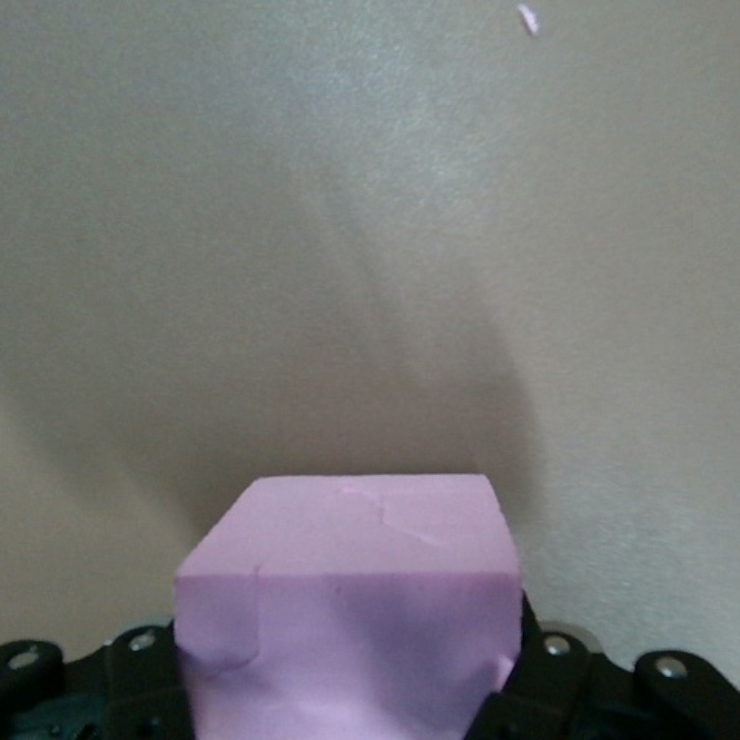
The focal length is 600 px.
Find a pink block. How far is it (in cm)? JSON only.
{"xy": [349, 608], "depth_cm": 10.6}
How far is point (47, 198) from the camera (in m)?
0.17
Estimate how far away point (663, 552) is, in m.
0.17
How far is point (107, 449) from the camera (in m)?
0.17
